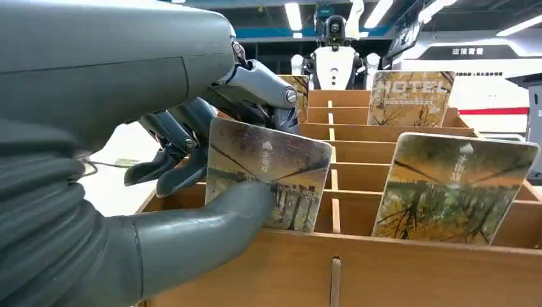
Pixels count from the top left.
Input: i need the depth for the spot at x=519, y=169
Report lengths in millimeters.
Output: 118
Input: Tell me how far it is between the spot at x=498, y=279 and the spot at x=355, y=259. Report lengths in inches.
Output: 2.4
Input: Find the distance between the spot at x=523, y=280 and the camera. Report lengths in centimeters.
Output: 11.8
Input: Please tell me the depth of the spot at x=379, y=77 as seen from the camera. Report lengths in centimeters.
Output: 20.6
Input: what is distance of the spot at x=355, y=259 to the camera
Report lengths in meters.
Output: 0.127
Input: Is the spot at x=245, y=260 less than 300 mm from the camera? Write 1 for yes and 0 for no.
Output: 1
